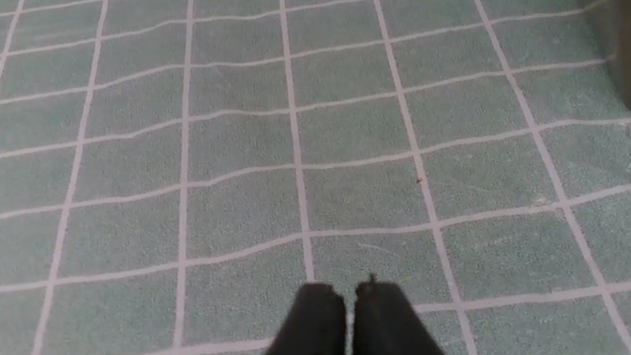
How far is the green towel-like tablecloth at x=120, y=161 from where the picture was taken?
35.6 centimetres
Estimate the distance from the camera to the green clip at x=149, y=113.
not in view
